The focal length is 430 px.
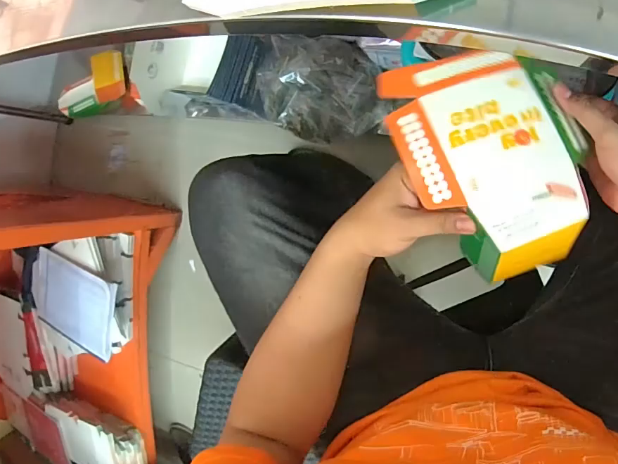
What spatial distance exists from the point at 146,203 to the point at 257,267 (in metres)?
0.967

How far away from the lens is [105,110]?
128.1 centimetres

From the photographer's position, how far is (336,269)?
406mm

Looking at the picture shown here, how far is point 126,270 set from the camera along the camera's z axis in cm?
108.8

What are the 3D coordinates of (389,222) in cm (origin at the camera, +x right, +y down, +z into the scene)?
(7.2, -0.9, 38.2)

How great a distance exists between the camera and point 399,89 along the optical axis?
36.9 centimetres

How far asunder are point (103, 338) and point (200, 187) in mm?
651

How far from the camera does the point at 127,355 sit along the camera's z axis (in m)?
1.116

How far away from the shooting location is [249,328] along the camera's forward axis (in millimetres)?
523

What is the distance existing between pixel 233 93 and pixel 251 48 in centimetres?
11.2

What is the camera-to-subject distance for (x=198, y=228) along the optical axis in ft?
1.782

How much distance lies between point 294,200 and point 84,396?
1.014 meters

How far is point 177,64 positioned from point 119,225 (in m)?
0.602

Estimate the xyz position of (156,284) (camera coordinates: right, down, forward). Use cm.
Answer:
(-45.2, 14.9, 120.3)

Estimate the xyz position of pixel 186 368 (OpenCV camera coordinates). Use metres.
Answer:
(-0.418, 0.435, 1.330)

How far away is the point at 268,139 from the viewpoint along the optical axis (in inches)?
52.32

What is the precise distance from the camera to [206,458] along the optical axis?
37.8 centimetres
